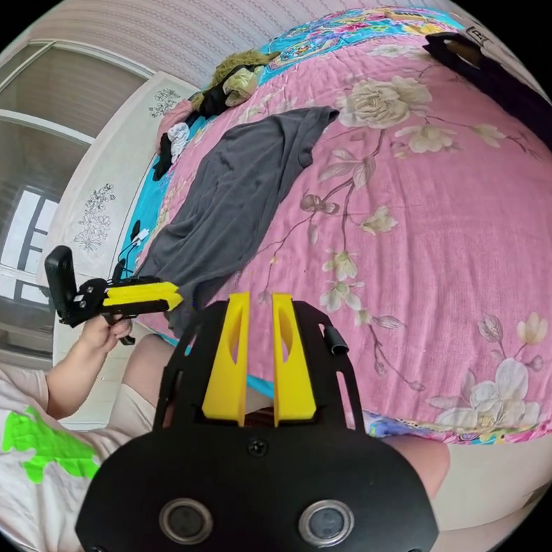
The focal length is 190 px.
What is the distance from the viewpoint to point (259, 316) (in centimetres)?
21.3

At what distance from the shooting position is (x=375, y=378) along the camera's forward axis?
13.3 centimetres

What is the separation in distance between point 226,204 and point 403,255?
0.259m

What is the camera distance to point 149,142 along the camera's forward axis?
2.828ft

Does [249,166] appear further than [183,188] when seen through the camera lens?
No

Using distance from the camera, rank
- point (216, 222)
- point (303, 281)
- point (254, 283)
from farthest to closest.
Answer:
point (216, 222)
point (254, 283)
point (303, 281)

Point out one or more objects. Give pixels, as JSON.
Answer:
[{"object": "pink floral quilt", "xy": [453, 245]}]

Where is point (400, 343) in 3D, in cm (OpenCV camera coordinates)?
(9.8, 5.0, 12.9)

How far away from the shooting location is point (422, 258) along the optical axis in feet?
0.443

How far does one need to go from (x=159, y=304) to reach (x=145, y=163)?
111.5cm

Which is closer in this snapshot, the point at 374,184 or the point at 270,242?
the point at 374,184

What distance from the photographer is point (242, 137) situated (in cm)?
35.8

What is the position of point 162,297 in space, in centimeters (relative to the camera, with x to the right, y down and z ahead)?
(-14.2, 2.5, 21.6)

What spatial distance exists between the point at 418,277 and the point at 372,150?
0.156 meters

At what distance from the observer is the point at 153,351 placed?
15.83 inches

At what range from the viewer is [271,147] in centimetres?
29.2

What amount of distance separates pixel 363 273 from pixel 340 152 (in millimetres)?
163

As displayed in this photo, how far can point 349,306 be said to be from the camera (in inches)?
6.33
